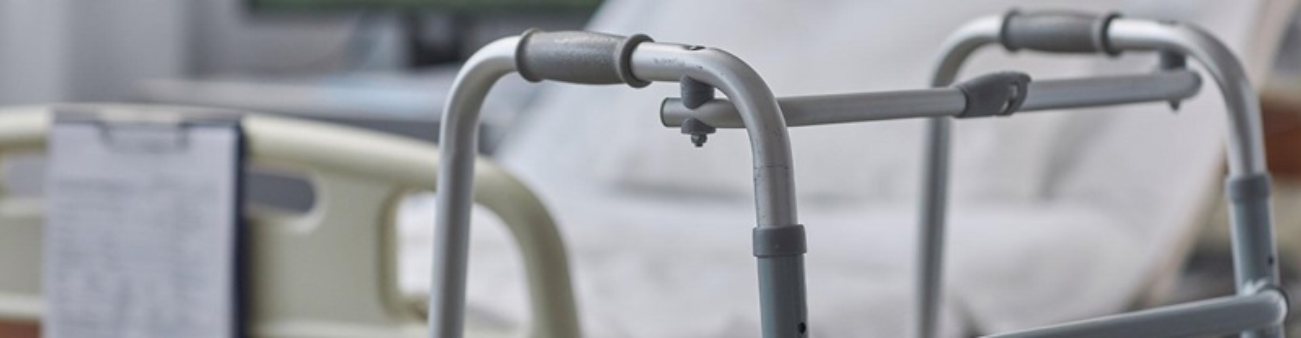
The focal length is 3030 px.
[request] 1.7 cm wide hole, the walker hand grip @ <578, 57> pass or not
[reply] no
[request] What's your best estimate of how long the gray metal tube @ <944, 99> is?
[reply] 42 cm
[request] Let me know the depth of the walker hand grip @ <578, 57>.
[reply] 228 cm
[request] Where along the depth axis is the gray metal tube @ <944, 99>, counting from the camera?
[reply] 237 cm
